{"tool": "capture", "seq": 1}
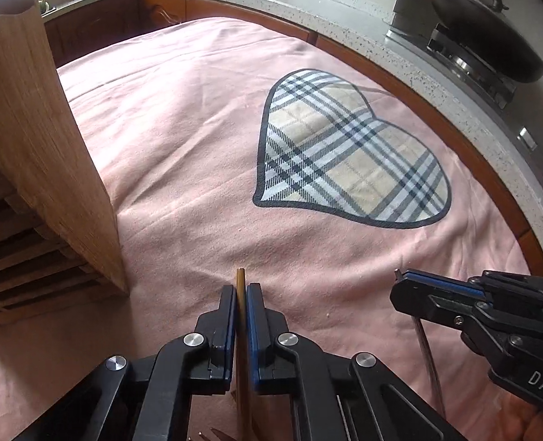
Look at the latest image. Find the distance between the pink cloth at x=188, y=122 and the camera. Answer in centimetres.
Roughly 18.8 cm.
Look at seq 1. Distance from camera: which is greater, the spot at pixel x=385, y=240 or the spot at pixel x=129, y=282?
The spot at pixel x=385, y=240.
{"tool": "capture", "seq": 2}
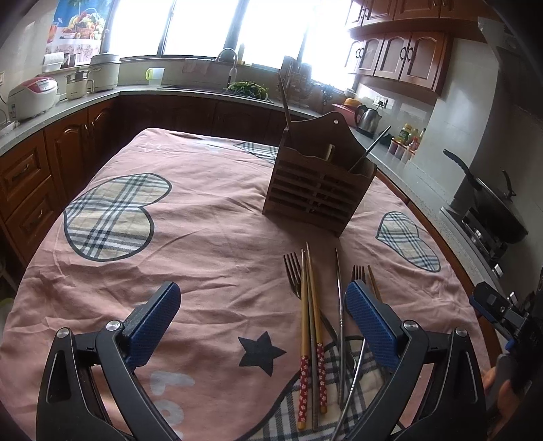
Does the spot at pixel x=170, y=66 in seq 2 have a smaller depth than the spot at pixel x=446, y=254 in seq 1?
No.
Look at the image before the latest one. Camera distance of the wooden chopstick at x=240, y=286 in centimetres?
Roughly 12.1 cm.
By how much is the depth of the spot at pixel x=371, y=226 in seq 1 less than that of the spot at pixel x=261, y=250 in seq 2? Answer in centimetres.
10.8 cm.
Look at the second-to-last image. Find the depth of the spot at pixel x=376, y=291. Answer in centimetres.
Roughly 14.2 cm.
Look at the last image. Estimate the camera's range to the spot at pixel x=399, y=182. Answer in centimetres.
Roughly 61.7 cm.
